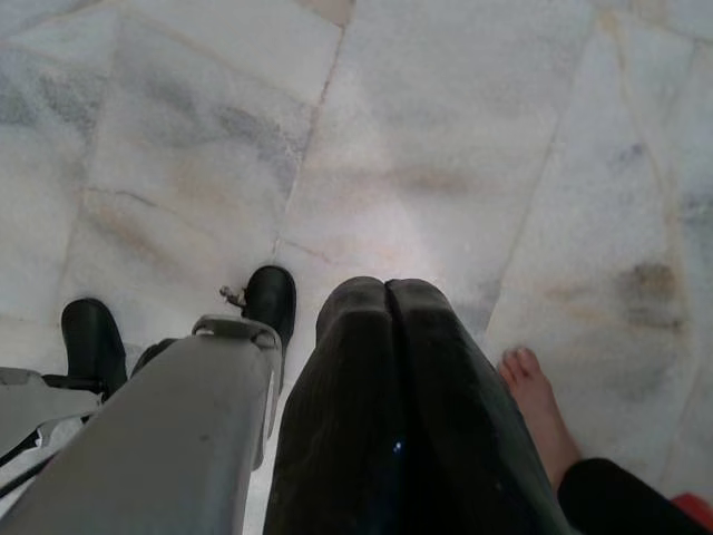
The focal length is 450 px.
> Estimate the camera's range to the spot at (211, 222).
63 centimetres
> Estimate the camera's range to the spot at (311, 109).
62 centimetres
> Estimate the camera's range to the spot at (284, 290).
61 centimetres
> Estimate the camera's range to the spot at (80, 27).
61 centimetres
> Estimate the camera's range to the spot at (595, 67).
63 centimetres
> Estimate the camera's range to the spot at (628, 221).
65 centimetres
